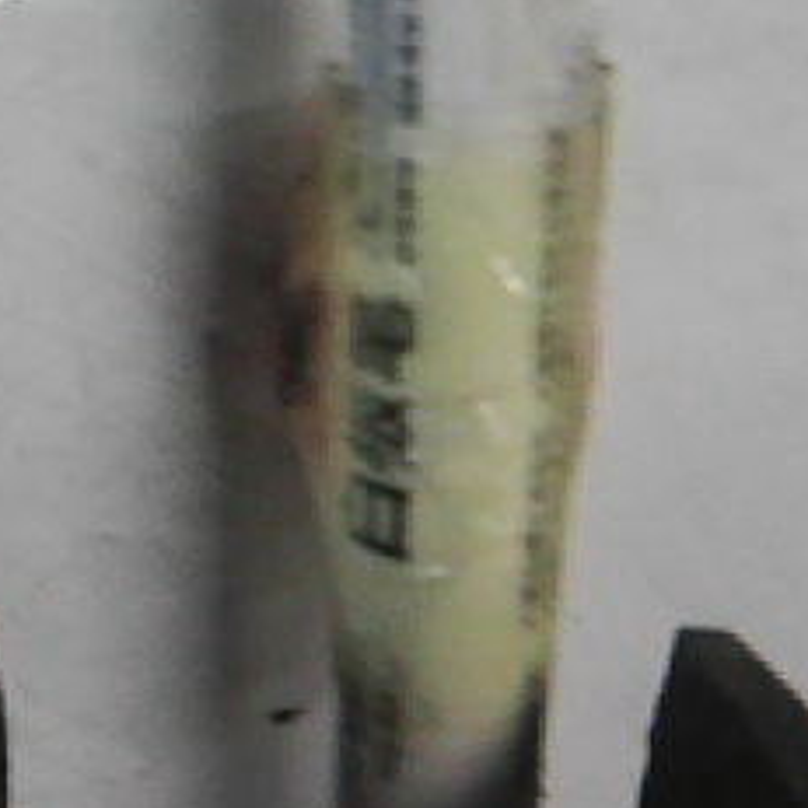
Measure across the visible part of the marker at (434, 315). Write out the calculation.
True size: about 1.7 cm
Edge pixels: (329, 310), (587, 323)
Size in pixels = sqrt((587 - 329)^2 + (323 - 310)^2) = 258 px
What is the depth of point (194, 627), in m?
0.134
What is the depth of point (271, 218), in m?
0.130
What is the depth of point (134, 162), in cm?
12.3
